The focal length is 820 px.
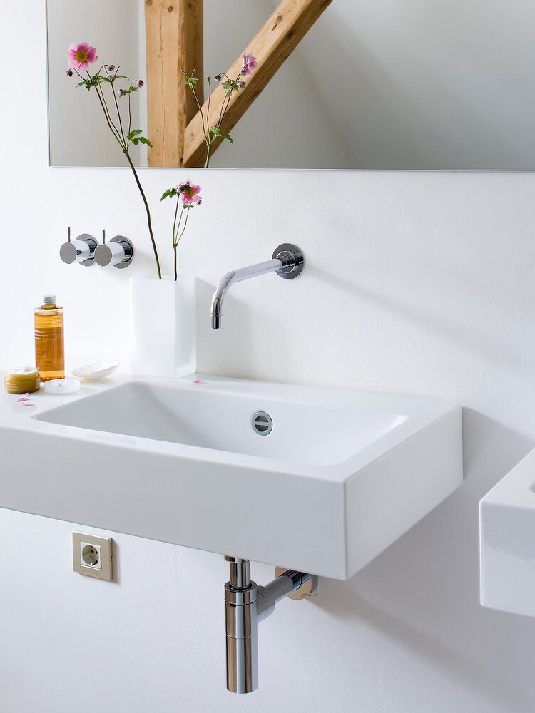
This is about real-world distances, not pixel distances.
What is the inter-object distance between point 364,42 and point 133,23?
455 millimetres

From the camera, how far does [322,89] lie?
1295mm

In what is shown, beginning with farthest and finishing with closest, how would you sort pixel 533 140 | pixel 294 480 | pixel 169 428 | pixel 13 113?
pixel 13 113, pixel 169 428, pixel 533 140, pixel 294 480

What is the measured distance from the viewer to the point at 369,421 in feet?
3.96

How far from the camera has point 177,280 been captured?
4.65ft

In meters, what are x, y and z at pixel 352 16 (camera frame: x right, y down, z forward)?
(0.13, -0.53, 1.26)

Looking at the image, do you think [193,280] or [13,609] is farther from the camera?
[13,609]

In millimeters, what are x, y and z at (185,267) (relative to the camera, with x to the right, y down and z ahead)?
(-148, -160, 1474)

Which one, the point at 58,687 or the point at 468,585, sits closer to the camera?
the point at 468,585

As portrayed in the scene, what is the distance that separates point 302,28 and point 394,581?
0.91 meters

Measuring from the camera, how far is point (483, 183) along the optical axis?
1.20 m

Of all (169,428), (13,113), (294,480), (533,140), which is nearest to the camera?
(294,480)

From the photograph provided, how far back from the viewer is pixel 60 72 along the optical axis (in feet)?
5.10

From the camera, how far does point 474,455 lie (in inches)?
49.4

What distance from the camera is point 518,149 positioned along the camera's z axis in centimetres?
116

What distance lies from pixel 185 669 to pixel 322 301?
0.77 meters

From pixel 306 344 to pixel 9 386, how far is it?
490 mm

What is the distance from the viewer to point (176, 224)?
4.83 feet

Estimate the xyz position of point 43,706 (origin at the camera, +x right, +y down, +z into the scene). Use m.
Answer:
(-0.48, 0.75, 1.76)

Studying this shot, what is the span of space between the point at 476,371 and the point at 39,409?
66cm

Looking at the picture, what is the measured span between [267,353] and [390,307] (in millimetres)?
245

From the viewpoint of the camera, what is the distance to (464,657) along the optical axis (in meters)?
1.30

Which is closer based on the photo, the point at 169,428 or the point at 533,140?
the point at 533,140
